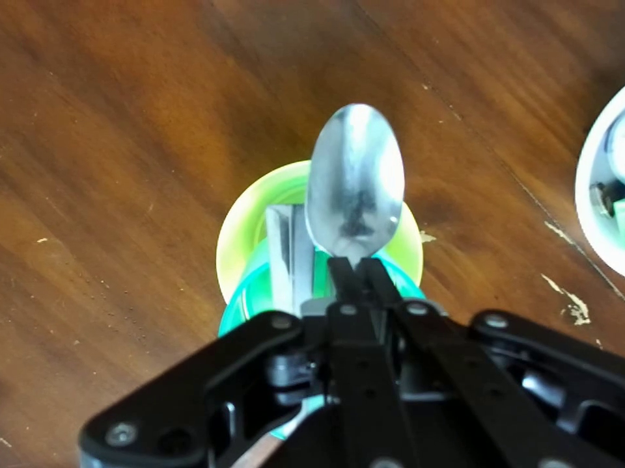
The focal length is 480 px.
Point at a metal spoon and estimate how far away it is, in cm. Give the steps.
Pixel: (355, 182)
Edges: (346, 256), (367, 105)
Apparent size = √((367 - 346)² + (256 - 105)²) = 152 px
Physical size ≈ 5.2 cm
Depth = focal length · physical size / apparent size = 480 · 5.2 / 152 = 16.4 cm
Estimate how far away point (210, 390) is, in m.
0.095
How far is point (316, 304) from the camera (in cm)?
15.0
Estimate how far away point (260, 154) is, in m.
0.314
